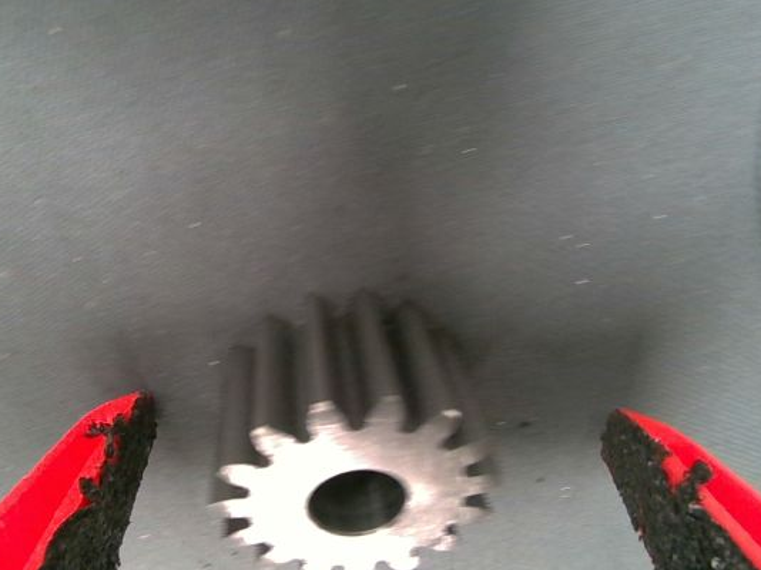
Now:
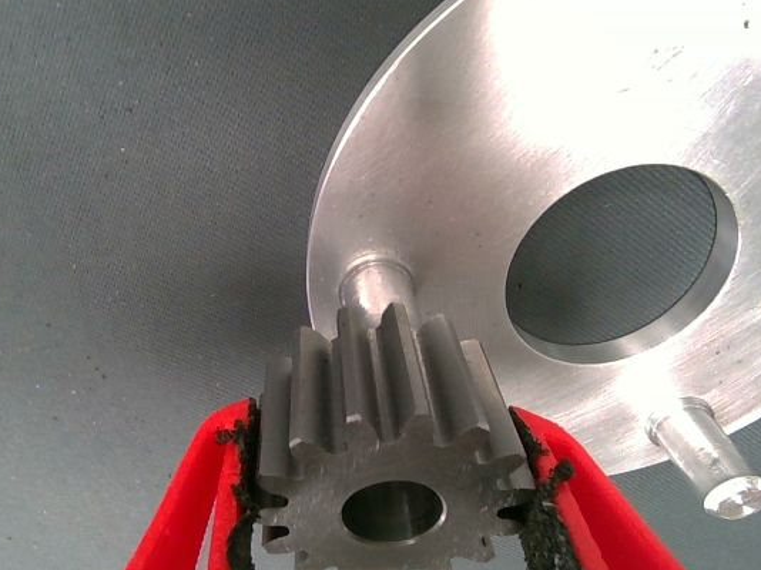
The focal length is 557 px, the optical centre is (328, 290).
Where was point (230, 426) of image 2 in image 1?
on the gripper
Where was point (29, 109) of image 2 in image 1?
out of view
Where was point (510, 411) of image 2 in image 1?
on the gripper
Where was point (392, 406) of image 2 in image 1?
on the gripper
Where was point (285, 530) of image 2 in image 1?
on the gripper
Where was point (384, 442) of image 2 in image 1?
moved
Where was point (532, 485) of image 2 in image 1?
on the gripper
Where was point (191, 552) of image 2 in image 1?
on the gripper
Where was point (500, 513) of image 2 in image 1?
on the gripper
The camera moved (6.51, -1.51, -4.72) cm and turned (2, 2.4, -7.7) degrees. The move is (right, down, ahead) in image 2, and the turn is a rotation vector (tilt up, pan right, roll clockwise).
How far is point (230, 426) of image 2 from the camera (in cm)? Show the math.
Match in image 1: it moves with the camera, so can't triangulate
Depth ≈ 8.1 cm
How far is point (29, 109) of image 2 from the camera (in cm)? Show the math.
Match in image 1: out of view, so can't triangulate
Depth ≈ 10.4 cm
